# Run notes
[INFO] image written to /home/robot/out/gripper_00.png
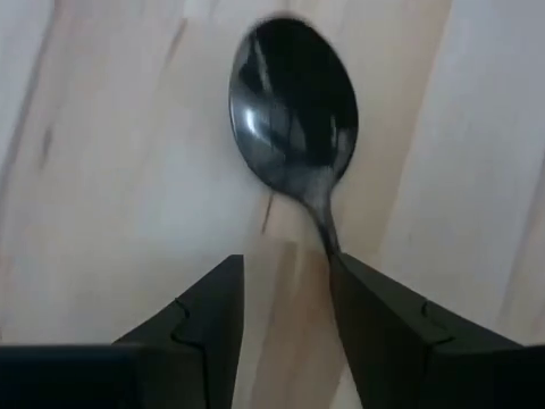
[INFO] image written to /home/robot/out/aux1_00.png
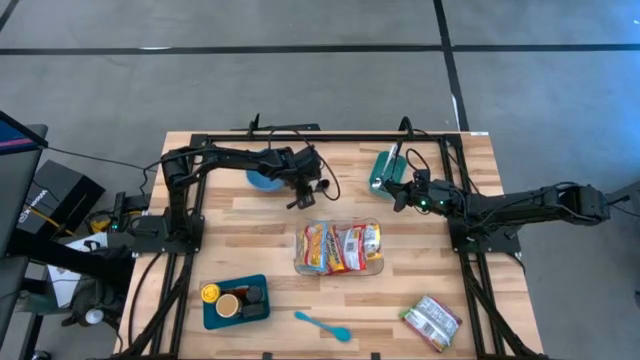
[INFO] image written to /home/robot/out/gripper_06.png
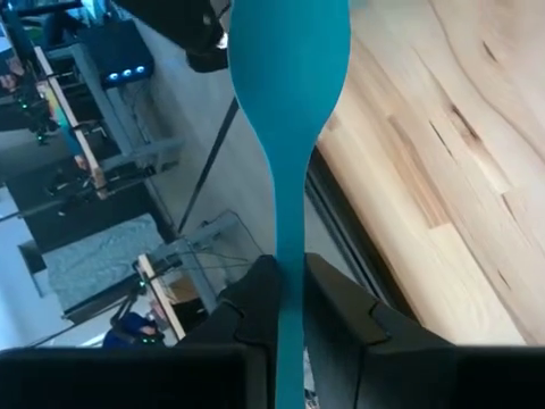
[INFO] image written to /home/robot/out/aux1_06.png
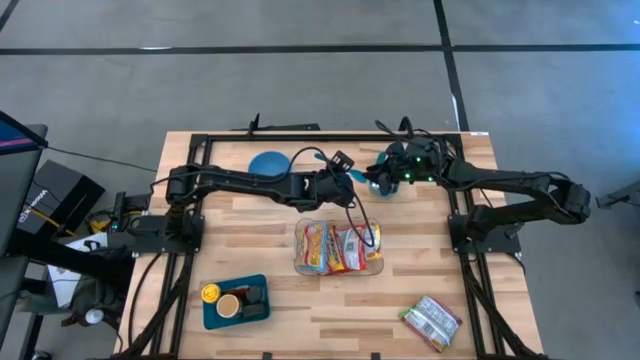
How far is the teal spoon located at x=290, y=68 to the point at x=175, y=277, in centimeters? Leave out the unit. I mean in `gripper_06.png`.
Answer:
297.5
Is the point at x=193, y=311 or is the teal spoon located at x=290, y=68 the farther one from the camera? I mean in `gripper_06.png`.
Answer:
point at x=193, y=311
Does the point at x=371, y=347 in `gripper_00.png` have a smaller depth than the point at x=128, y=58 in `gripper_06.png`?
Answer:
yes
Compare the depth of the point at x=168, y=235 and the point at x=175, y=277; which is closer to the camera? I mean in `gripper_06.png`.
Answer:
point at x=175, y=277
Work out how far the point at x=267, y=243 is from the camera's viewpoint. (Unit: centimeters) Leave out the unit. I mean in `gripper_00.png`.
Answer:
12.2
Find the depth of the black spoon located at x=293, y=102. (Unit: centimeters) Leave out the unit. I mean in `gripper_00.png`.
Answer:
11.0
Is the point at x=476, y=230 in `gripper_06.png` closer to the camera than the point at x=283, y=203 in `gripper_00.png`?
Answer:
no
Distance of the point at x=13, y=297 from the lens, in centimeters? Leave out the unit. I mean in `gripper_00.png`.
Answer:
11.9
